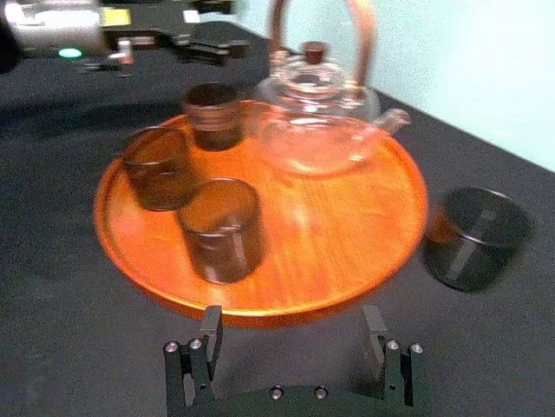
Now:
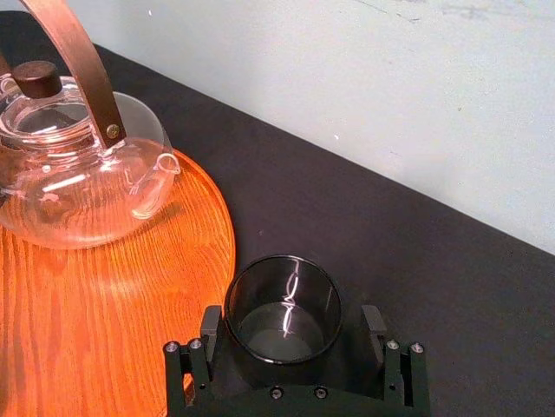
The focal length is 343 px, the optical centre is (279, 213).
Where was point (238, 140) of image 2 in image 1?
[411, 126]
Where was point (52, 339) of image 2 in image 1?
[290, 224]
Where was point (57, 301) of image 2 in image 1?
[290, 205]
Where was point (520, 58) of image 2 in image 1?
out of view
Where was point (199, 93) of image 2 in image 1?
[375, 90]
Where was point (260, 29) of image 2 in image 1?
[452, 36]
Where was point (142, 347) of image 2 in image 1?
[353, 240]
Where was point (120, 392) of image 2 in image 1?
[341, 261]
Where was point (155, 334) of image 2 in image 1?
[361, 235]
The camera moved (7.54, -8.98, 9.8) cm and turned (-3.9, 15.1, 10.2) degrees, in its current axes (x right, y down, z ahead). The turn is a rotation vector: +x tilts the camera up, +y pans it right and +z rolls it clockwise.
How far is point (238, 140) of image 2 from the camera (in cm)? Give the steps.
Match in image 1: (411, 126)
Lens distortion: small
Without the rotation = (411, 126) rotated by (3.9, -15.1, -10.2) degrees = (298, 93)
Shift in x = 298 - 238 = 60 px
Pixels from centre = 298 - 279 = 19 px
Depth = (focal length · move right - pixels from centre · move ahead) / shift = (343 · 7.54 - 19 · 9.8) / 60 = (2586.22 - 186.2) / 60 = 2400.02 / 60 = 40.0 cm
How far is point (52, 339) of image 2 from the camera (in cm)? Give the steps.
Match in image 1: (290, 224)
Lens distortion: small
Without the rotation = (290, 224) rotated by (3.9, -15.1, -10.2) degrees = (198, 207)
Shift in x = 198 - 52 = 146 px
Pixels from centre = 198 - 279 = -81 px
Depth = (focal length · move right - pixels from centre · move ahead) / shift = (343 · 7.54 - (-81) · 9.8) / 146 = (2586.22 - (-793.8)) / 146 = 3380.02 / 146 = 23.2 cm
